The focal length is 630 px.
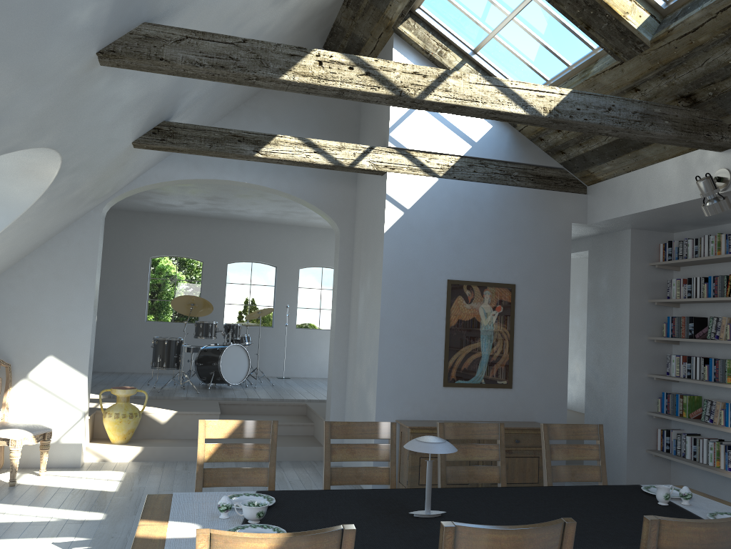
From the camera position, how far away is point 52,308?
650cm

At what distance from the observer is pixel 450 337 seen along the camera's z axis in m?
6.21

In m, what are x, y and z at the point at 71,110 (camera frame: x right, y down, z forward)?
(-1.92, -1.07, 4.14)

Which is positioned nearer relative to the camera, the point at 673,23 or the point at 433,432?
the point at 673,23

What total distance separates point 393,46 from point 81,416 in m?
4.89

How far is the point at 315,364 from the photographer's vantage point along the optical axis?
12329 mm

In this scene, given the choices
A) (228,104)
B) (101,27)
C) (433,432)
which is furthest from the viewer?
(228,104)

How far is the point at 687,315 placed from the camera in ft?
21.9

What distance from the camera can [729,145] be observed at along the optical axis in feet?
15.8

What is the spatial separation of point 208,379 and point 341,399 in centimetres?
334

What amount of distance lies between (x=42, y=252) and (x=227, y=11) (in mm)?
3504

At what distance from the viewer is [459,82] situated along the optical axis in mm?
4249

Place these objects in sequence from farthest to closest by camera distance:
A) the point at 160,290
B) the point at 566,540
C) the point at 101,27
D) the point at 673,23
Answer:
the point at 160,290
the point at 673,23
the point at 101,27
the point at 566,540

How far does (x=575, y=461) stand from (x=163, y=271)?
7.93 metres

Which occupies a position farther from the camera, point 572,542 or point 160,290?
point 160,290

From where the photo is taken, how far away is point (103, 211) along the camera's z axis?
22.2 ft

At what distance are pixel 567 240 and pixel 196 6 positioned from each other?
4.30m

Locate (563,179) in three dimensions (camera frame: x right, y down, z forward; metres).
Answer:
(2.08, -0.99, 6.66)

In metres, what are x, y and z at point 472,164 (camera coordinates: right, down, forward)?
(1.08, -1.11, 6.41)

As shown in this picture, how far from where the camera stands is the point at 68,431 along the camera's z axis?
21.2ft

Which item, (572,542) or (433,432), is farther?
(433,432)

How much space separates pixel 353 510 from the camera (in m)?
2.95

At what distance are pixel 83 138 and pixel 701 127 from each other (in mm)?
4606
